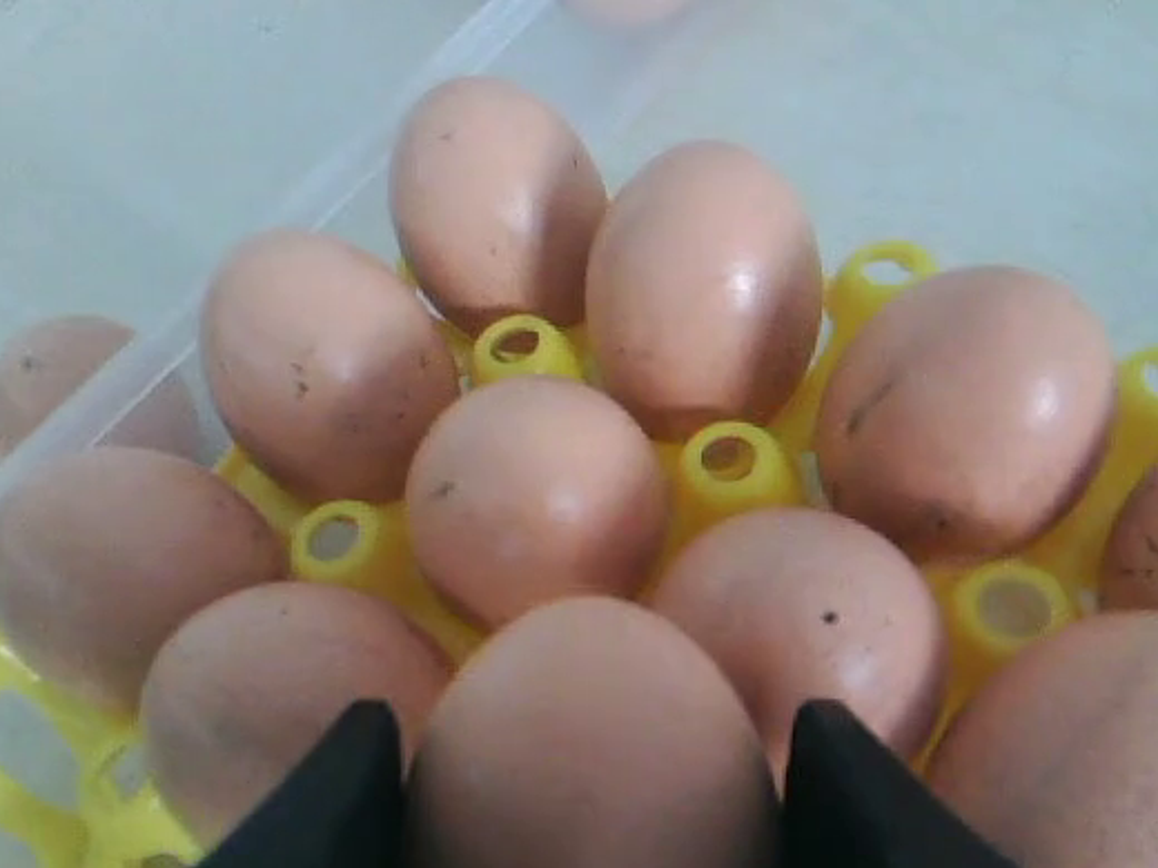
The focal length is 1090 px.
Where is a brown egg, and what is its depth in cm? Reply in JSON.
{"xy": [593, 833], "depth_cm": 9.5}
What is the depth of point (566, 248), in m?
0.209
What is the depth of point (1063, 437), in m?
0.153
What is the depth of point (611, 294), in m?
0.186
